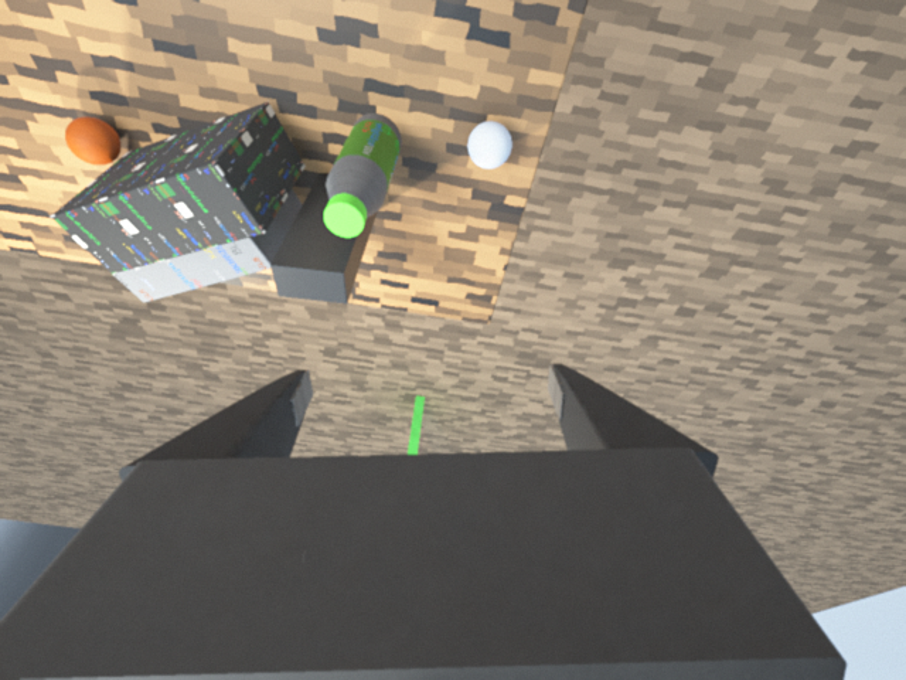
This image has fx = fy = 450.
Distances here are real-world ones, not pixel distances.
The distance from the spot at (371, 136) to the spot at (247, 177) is 109 mm.
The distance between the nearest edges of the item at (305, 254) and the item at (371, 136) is 22 mm.
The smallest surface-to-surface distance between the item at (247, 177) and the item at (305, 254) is 15 mm.
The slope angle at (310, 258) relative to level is 90 deg.
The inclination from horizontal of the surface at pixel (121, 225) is 0 deg.
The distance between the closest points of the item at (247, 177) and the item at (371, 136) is 59 mm.
